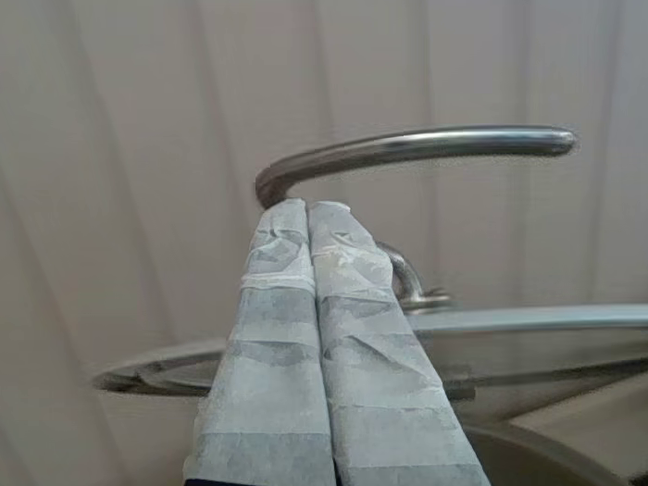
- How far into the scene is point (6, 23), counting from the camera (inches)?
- 12.8 in
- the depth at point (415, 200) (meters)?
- 0.479 m
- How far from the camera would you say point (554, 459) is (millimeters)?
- 449 mm
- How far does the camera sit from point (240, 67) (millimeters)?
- 385 mm
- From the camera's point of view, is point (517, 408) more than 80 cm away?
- nope
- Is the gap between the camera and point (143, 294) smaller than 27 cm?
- nope
